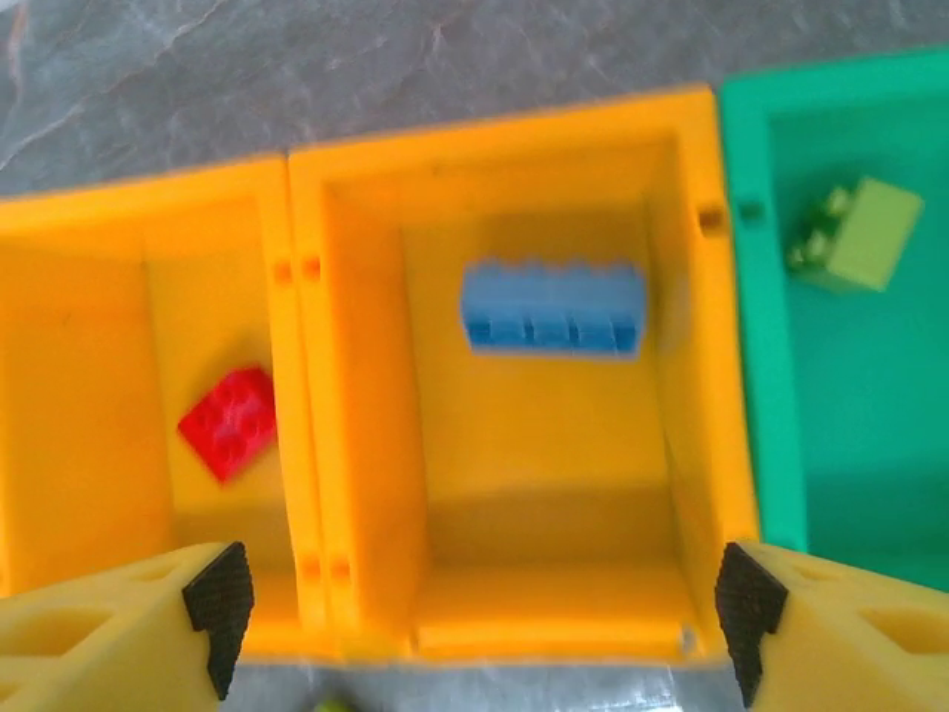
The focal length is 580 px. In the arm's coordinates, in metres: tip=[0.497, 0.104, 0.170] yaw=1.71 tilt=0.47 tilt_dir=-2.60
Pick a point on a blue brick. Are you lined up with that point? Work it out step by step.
Blue brick: pixel (552, 307)
Spot straight below the gripper: (552, 431)
Gap right in the picture ≈ 0.003 m
Gap up in the picture ≈ 0.047 m
Picture right, in the arm's axes = (cos(yaw), sin(yaw)) = (cos(1.71), sin(1.71)) = (-0.139, 0.990)
Picture up, in the arm's axes = (-sin(yaw), cos(yaw)) = (-0.990, -0.139)
Move = gap right × picture right + gap up × picture up = 0.003 × (-0.139, 0.990) + 0.047 × (-0.990, -0.139) = (-0.047, -0.004) m
Goal = tip + move = (0.497, 0.104) + (-0.047, -0.004) = (0.450, 0.100) m
Distance to move = √((-0.047)² + (-0.004)²) = 0.047 m
Lined up (within 0.02 m)? 0.047 ≥ 0.02, so no
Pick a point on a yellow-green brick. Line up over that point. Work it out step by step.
Yellow-green brick: pixel (857, 235)
Spot straight below the gripper: (552, 431)
Gap right in the picture ≈ 0.100 m
Gap up in the picture ≈ 0.070 m
Picture right, in the arm's axes = (cos(yaw), sin(yaw)) = (cos(1.71), sin(1.71)) = (-0.139, 0.990)
Picture up, in the arm's axes = (-sin(yaw), cos(yaw)) = (-0.990, -0.139)
Move = gap right × picture right + gap up × picture up = 0.100 × (-0.139, 0.990) + 0.070 × (-0.990, -0.139) = (-0.083, 0.089) m
Goal = tip + move = (0.497, 0.104) + (-0.083, 0.089) = (0.414, 0.193) m
Distance to move = √((-0.083)² + 0.089²) = 0.122 m
Lined up before moving (within 0.02 m)? 0.122 ≥ 0.02, so no
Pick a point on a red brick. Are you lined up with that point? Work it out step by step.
Red brick: pixel (227, 422)
Spot straight below the gripper: (552, 431)
Gap right in the picture ≈ -0.130 m
Gap up in the picture ≈ 0.004 m
Picture right, in the arm's axes = (cos(yaw), sin(yaw)) = (cos(1.71), sin(1.71)) = (-0.139, 0.990)
Picture up, in the arm's axes = (-sin(yaw), cos(yaw)) = (-0.990, -0.139)
Move = gap right × picture right + gap up × picture up = -0.130 × (-0.139, 0.990) + 0.004 × (-0.990, -0.139) = (0.014, -0.129) m
Goal = tip + move = (0.497, 0.104) + (0.014, -0.129) = (0.511, -0.025) m
Distance to move = √(0.014² + (-0.129)²) = 0.130 m
Lined up (within 0.02 m)? 0.130 ≥ 0.02, so no
